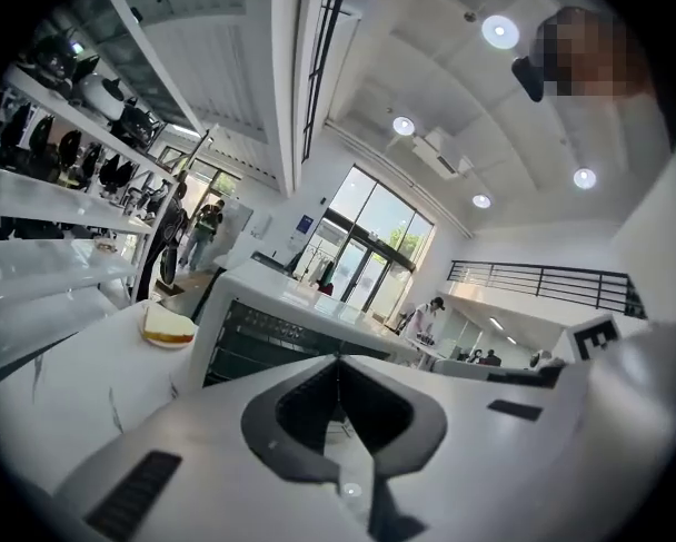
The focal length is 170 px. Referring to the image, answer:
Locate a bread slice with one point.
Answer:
(167,327)

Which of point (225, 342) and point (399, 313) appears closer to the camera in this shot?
point (225, 342)

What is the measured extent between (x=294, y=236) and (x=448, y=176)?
4595 mm

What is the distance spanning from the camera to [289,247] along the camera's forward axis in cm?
419.2

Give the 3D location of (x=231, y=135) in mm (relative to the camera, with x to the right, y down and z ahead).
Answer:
(-2066, -2679, 2431)

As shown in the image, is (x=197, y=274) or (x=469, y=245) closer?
(x=197, y=274)

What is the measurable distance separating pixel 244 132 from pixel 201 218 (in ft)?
6.611

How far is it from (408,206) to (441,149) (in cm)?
210.9

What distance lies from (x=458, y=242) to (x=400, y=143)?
3.809 meters

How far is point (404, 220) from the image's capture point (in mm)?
5091

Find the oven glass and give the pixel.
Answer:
(272, 338)

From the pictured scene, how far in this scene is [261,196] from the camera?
3878 mm

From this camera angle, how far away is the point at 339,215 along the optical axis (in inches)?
179.85

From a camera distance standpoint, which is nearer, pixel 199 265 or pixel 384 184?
pixel 199 265

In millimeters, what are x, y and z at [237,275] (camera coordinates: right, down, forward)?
(-140, 6, 213)

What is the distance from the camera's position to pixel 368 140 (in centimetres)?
405.8

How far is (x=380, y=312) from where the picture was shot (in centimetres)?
511.1

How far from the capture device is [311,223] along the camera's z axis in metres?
4.307

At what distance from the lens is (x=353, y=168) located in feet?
14.912
